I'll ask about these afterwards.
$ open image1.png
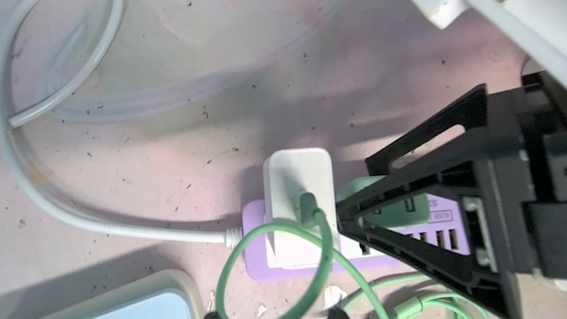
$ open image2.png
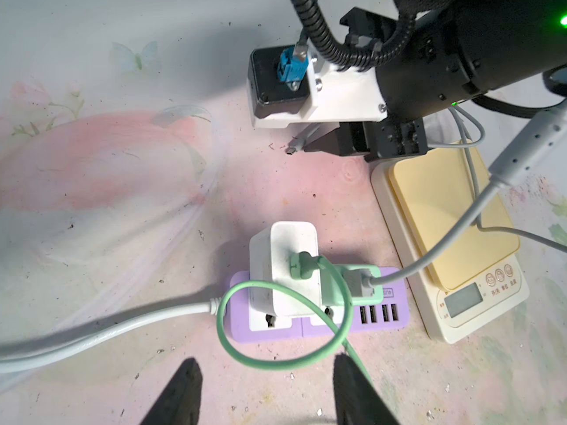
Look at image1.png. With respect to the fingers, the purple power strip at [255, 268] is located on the left.
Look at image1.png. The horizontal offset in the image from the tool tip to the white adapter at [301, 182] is 14 millimetres right.
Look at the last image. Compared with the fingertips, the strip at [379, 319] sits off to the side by 95 millimetres right.
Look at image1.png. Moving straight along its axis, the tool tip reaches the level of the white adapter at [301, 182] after 79 millimetres.
